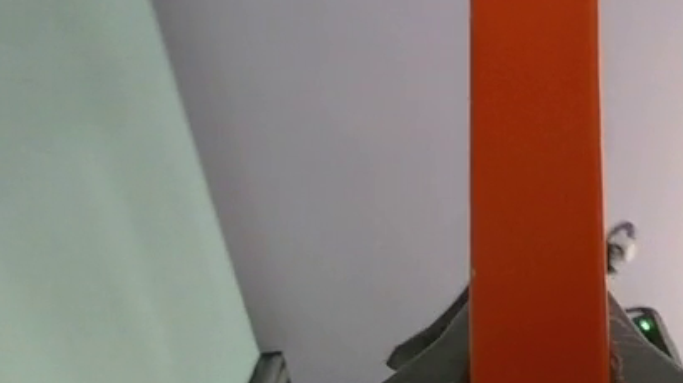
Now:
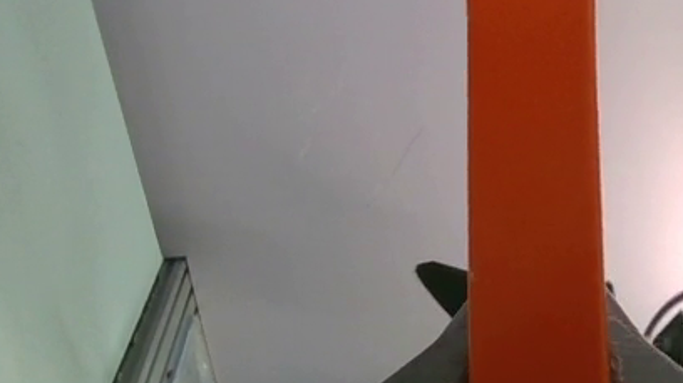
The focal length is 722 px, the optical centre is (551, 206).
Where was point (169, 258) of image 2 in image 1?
[266, 353]
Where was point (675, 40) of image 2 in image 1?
out of view
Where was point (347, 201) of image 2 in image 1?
[421, 288]
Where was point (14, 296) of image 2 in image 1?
out of view
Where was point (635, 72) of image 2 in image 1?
[682, 141]
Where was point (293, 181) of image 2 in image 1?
[372, 273]
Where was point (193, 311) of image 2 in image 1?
out of view
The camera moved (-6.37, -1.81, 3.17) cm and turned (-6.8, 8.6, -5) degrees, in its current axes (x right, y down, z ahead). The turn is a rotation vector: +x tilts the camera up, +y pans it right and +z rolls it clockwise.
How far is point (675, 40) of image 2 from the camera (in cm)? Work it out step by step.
Match in image 1: out of view, so can't triangulate
Depth by eye ≈ 89.2 cm
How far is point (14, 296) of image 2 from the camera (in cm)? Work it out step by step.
Match in image 1: out of view, so can't triangulate
Depth by eye ≈ 48.9 cm
